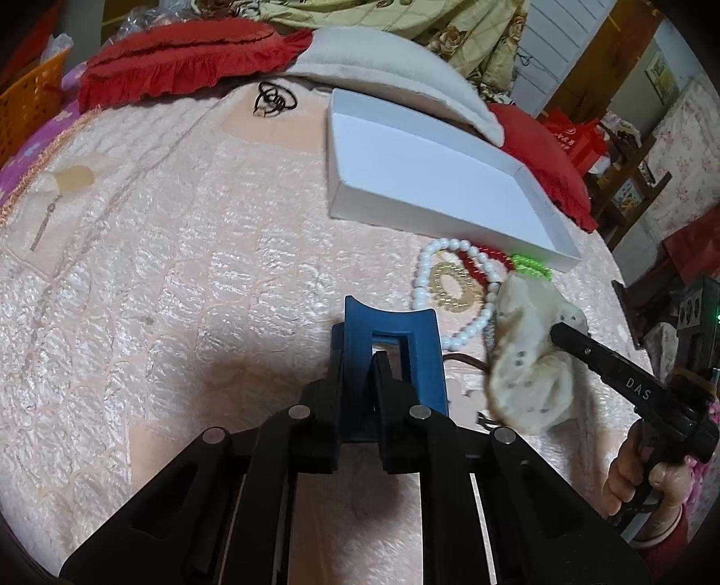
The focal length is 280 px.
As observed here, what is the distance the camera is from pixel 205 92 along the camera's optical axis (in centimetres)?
24.6

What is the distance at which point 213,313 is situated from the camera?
13.7 centimetres

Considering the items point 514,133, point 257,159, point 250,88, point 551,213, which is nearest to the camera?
point 257,159

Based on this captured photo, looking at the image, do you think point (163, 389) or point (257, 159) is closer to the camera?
point (163, 389)

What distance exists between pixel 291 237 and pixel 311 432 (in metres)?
0.14

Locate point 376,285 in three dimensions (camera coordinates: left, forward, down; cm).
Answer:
(-1.3, 18.3, -0.6)

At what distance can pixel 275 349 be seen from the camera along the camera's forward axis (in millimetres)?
139

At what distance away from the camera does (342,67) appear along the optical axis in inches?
12.26

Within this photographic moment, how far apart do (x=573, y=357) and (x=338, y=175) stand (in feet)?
0.77

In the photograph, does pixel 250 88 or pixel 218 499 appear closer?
pixel 218 499

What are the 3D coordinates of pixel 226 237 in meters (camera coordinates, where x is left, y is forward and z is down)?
(0.084, 0.163, -0.037)

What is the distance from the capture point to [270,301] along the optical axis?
152mm

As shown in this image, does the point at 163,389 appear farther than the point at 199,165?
No

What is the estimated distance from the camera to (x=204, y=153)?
0.637 feet

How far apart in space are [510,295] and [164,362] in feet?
0.76

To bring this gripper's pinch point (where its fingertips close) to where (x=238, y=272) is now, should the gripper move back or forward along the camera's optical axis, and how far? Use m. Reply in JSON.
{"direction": "forward", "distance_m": 0.024}

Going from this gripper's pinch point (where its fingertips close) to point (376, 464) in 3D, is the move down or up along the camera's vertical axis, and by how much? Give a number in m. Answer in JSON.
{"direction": "down", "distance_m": 0.053}

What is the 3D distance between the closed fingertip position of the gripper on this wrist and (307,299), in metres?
0.05

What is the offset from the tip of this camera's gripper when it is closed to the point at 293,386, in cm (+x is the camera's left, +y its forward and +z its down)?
(3.2, 0.2, 1.2)

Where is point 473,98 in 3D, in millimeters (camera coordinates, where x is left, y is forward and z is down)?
(-205, 364, -343)

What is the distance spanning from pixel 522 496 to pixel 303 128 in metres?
0.33

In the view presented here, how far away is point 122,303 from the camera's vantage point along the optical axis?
0.12 meters

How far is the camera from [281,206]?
0.627 ft

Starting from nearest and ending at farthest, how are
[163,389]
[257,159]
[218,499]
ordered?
[218,499] → [163,389] → [257,159]

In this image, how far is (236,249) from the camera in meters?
0.16

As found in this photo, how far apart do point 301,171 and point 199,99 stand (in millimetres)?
205

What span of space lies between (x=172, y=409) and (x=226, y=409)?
28mm
